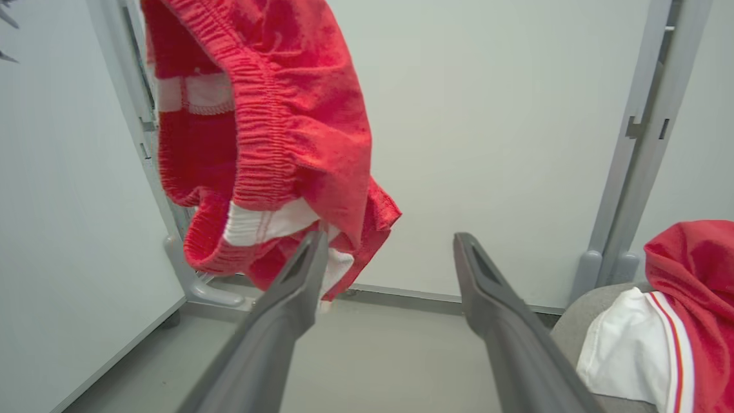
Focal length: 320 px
> Give me the depth of the spot at pixel (173, 106). Tell me briefly.
Around 162 millimeters.
> In terms of distance to the camera, which is greater: the spot at pixel (398, 80) or the spot at pixel (166, 245)? Tell me briefly.
The spot at pixel (166, 245), by depth.
> Work out whether the spot at pixel (309, 381) or the spot at pixel (211, 350) is the more distant one. Tell me briefly.
The spot at pixel (211, 350), I'd say.
> Camera-to-spot at pixel (146, 253) range? Tell me briefly.
Estimated at 740 millimeters.
> depth from camera for the spot at pixel (78, 402)
Answer in a sentence.
It's about 649 millimeters away.
